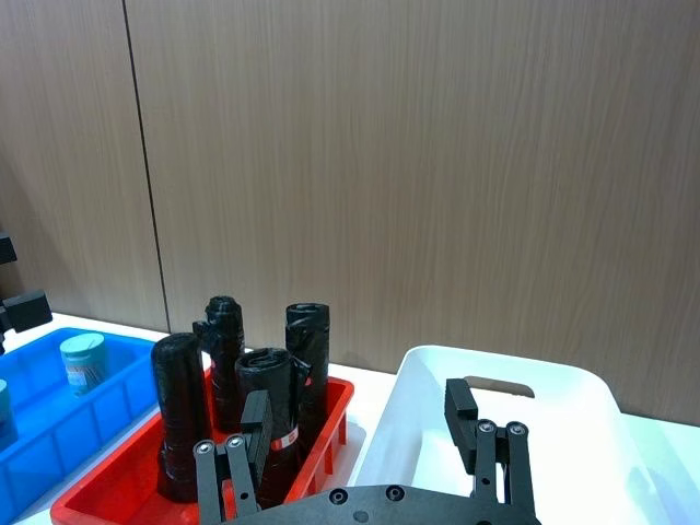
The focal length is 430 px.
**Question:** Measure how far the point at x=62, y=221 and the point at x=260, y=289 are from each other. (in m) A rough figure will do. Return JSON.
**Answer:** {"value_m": 0.38}

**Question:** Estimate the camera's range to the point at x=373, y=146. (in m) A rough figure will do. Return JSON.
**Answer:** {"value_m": 0.55}

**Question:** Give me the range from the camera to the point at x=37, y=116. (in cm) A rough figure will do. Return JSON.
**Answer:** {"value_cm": 69}

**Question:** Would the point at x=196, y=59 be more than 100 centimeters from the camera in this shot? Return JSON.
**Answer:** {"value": false}

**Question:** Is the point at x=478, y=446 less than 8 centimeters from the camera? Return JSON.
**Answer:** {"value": false}

